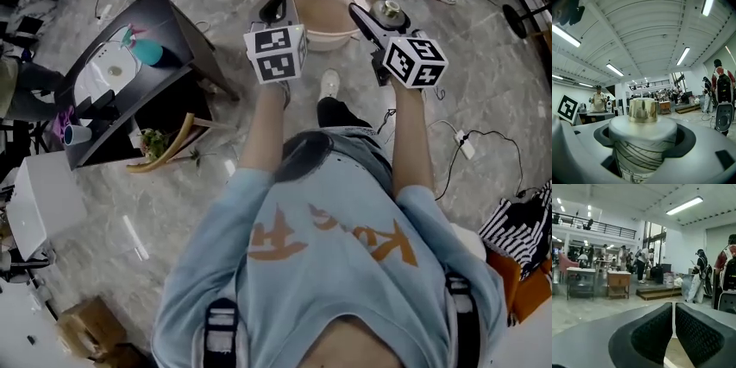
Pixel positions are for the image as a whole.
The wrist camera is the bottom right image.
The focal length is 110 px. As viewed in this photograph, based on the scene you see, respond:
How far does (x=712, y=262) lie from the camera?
3.433 m

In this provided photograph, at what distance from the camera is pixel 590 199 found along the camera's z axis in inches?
108.62

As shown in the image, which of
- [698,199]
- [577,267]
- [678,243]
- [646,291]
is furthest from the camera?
[678,243]

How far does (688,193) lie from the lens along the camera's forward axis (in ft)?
6.372

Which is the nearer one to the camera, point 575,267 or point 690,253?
point 575,267

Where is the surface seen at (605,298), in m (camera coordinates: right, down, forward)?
(-1.108, 0.641, 3.291)

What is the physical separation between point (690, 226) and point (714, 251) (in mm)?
1540

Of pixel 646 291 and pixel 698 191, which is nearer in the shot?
pixel 698 191

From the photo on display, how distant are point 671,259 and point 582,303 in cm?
392.3

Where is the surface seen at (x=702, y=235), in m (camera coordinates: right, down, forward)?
(2.157, -1.455, 3.518)

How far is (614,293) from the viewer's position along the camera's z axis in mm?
3360

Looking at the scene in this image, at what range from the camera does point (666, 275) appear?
4.426 metres

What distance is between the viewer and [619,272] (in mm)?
3271

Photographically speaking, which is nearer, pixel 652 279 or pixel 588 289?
pixel 588 289

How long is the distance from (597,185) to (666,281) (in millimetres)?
3805

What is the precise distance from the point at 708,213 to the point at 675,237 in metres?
2.071

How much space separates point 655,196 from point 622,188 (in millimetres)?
882

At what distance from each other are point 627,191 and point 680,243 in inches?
121.94

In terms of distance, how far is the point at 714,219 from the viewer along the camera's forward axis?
9.697 ft

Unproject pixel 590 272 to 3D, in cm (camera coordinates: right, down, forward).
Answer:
(-138.2, -5.4, 289.4)

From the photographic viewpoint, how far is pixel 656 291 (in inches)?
150.93

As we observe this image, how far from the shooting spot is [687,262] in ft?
13.921

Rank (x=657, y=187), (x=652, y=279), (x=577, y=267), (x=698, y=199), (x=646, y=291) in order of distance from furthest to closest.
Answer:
(x=652, y=279)
(x=646, y=291)
(x=577, y=267)
(x=657, y=187)
(x=698, y=199)
